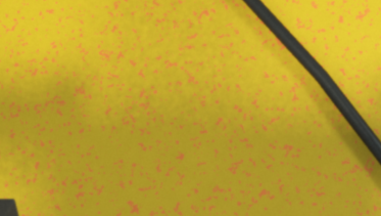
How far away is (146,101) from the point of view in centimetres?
16.8

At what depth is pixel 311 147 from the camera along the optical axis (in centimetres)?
15.9

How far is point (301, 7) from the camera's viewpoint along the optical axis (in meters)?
0.166

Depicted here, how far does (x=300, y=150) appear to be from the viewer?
159 mm

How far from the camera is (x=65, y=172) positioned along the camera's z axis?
168mm
